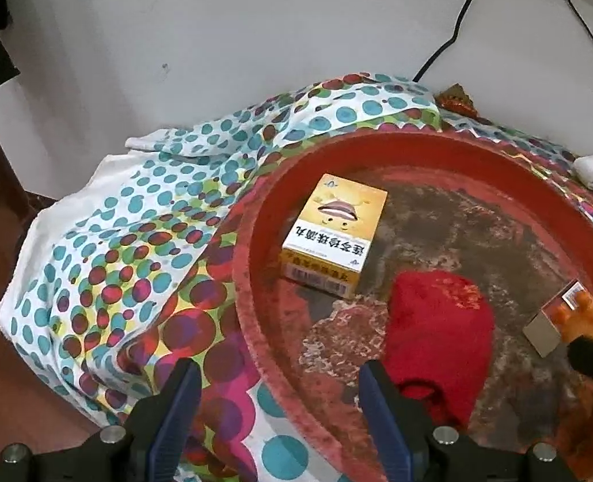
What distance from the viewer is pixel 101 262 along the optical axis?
1.192 ft

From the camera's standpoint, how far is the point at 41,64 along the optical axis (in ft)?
2.10

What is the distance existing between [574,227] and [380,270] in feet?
0.68

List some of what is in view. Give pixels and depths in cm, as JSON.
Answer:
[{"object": "yellow box", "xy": [334, 236], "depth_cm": 22.1}, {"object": "red sock", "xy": [440, 334], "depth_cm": 15.4}]

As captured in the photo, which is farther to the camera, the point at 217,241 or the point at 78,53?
the point at 78,53

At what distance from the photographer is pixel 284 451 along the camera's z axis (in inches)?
6.15

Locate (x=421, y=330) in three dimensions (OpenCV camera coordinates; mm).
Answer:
(61, 42, 160)

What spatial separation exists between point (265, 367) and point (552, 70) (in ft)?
1.70

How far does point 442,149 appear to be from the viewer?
12.51 inches

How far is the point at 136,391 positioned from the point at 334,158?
0.26 m

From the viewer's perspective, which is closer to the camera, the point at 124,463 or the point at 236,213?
the point at 124,463

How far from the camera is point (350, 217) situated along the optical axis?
0.23 meters

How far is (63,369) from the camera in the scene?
0.32 m

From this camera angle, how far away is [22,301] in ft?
1.15

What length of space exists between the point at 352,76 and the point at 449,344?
387 mm

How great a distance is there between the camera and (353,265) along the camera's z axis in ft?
0.67

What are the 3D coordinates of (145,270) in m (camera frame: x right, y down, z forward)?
(-0.160, 0.030, 0.351)
